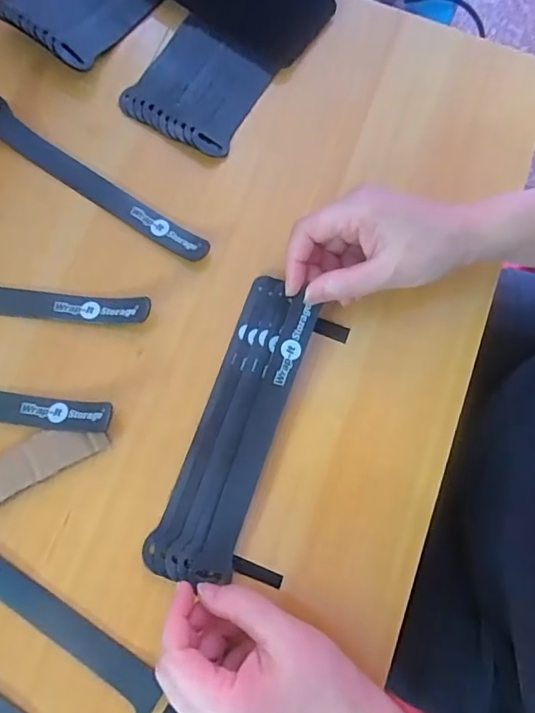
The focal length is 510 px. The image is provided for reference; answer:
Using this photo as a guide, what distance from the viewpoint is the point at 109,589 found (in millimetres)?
307

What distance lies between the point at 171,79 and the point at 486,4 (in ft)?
4.06

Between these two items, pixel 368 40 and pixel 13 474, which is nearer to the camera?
pixel 13 474

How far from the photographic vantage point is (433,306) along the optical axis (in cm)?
35.6

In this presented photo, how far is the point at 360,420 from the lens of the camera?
1.102ft

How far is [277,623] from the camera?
0.903 ft

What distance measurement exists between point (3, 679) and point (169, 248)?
28.3cm

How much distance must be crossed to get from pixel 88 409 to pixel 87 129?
215 millimetres

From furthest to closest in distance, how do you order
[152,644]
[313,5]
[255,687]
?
[313,5] > [152,644] > [255,687]

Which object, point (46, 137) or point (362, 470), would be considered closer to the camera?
point (362, 470)

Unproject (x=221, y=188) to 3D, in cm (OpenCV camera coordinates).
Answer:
(-3.4, -12.5, 37.5)

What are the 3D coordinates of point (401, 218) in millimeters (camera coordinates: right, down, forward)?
(81, -84, 310)

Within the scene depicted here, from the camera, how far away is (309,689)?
0.26m

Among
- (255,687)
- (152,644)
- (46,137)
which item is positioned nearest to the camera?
(255,687)

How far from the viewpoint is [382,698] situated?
271 millimetres

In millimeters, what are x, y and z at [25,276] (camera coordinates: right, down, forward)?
(-170, -56, 350)

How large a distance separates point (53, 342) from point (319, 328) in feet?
0.59

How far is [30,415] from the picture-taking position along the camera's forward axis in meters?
0.32

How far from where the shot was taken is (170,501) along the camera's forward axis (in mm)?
318

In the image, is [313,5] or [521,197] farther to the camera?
[313,5]

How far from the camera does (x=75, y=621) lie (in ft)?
1.00

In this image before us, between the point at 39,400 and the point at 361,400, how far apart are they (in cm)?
21.0

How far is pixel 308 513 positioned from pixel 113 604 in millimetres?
130
